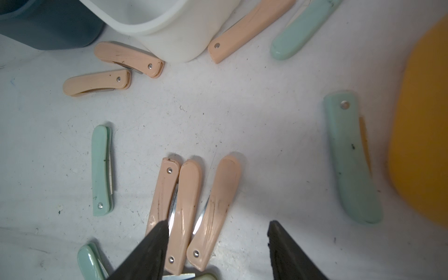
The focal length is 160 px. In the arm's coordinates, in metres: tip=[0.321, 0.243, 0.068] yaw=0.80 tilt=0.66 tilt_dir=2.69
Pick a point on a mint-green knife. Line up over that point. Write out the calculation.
Mint-green knife: pixel (315, 11)
Going straight down, the gripper lands at: (232, 208)
Error right in the picture: about 0.077 m
Error up in the picture: about 0.164 m
Picture right, in the arm's axes = (cos(yaw), sin(yaw)) = (cos(0.80), sin(0.80)) = (0.697, 0.717)
Picture up, in the arm's axes = (-sin(yaw), cos(yaw)) = (-0.717, 0.697)
Move = error right * picture right + error up * picture up = 0.077 * (0.697, 0.717) + 0.164 * (-0.717, 0.697) = (-0.064, 0.170) m
New position = tip + move = (0.321, 0.243) + (-0.064, 0.170) = (0.257, 0.413) m
Distance to move = sqrt((-0.064)^2 + 0.170^2) = 0.182 m
Lined up before moving (within 0.02 m)? 0.182 >= 0.02, so no
